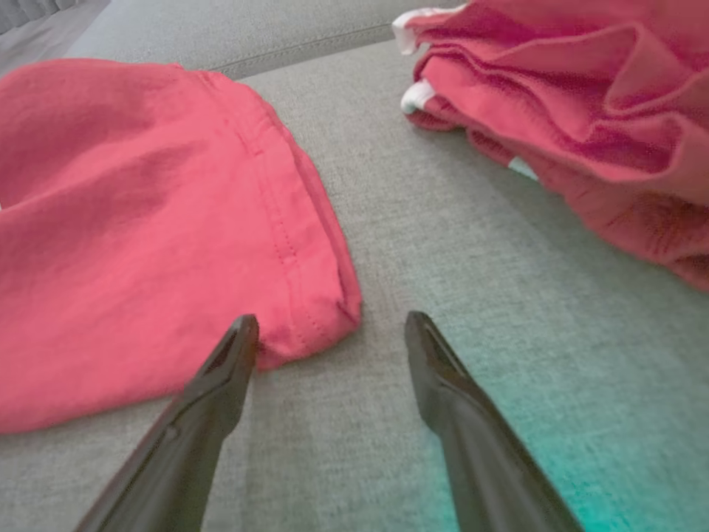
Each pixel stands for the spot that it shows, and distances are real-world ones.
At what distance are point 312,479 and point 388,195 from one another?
0.329ft

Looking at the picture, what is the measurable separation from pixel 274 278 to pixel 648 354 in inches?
4.10

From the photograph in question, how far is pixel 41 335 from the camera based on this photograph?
0.109 meters

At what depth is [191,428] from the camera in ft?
0.218

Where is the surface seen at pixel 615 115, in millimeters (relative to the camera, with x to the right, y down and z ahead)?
(57, -33, 85)

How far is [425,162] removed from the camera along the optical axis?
0.500 ft

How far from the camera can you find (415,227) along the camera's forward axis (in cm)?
13.0

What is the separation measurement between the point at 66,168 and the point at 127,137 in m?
0.034

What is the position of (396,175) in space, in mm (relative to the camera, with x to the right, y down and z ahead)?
(16, -36, 149)

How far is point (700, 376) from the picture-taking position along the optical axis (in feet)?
0.297

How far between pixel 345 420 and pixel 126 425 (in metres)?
0.062

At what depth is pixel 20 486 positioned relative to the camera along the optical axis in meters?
0.085

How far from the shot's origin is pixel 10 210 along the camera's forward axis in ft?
0.412

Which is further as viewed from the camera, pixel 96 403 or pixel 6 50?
pixel 6 50

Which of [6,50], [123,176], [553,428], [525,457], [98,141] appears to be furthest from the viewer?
[6,50]

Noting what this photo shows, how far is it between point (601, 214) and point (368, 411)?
83 millimetres

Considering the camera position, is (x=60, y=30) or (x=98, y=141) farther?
(x=60, y=30)

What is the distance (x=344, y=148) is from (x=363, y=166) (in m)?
0.017

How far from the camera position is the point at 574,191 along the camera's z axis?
0.105 m

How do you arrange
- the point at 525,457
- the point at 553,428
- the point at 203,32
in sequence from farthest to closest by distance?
1. the point at 203,32
2. the point at 553,428
3. the point at 525,457

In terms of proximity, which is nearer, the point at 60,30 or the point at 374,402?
the point at 374,402

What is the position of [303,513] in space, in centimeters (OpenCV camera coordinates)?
(-1.2, 5.7, 7.8)

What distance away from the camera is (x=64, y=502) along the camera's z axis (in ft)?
0.269
